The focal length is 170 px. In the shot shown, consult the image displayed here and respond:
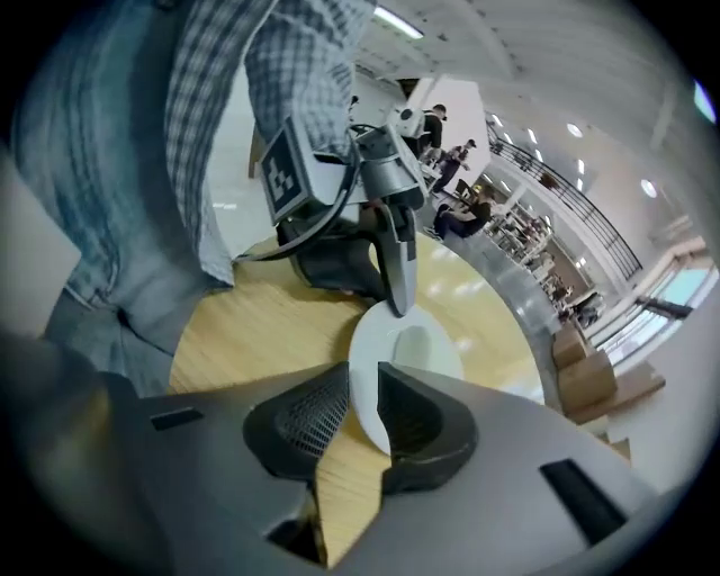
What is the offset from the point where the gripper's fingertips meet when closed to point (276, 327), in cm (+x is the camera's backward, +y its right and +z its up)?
(-3.2, -6.7, 1.3)

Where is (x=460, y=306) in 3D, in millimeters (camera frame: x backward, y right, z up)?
(-266, 172, -41)

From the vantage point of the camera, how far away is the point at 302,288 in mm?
172

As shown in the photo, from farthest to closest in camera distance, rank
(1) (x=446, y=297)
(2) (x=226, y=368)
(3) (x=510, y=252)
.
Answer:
1. (3) (x=510, y=252)
2. (1) (x=446, y=297)
3. (2) (x=226, y=368)

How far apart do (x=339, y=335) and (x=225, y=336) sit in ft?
0.328

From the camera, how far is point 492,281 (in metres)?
1.891

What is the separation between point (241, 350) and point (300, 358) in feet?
0.162

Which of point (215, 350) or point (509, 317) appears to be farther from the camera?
point (509, 317)

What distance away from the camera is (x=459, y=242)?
221.3 cm

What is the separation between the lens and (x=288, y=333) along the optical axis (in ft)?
0.459

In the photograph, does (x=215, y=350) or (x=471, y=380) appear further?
(x=471, y=380)

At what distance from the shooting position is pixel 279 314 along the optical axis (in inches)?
5.78

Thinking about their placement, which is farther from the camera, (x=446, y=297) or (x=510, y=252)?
(x=510, y=252)

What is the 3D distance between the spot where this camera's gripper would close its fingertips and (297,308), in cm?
7.8

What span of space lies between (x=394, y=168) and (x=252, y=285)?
16.5cm

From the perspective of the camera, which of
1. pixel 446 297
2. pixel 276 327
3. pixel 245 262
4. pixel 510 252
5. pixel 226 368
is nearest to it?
pixel 226 368

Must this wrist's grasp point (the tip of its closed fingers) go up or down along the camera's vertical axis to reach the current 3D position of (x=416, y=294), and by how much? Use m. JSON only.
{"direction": "up", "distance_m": 0.037}

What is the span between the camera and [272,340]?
13.1 centimetres

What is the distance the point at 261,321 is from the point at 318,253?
0.079 metres

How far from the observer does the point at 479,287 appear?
343 mm

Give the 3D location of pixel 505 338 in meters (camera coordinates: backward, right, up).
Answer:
(-0.272, 0.291, -0.111)

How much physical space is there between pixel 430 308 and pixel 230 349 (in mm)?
236

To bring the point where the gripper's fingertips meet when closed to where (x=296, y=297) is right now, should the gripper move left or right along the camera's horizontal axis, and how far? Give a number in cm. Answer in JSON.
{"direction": "left", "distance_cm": 5.7}

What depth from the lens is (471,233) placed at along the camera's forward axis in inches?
83.81

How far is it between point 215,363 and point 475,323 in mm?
345

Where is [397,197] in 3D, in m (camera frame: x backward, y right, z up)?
(-0.138, 0.033, 0.075)

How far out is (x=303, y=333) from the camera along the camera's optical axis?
0.476 ft
